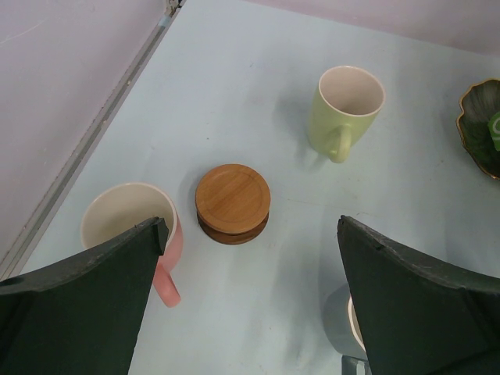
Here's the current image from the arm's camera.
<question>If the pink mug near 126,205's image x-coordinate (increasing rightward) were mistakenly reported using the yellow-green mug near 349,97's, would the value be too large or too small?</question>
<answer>too large</answer>
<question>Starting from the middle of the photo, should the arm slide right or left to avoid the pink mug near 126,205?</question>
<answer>right</answer>
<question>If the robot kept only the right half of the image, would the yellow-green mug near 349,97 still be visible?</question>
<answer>yes</answer>
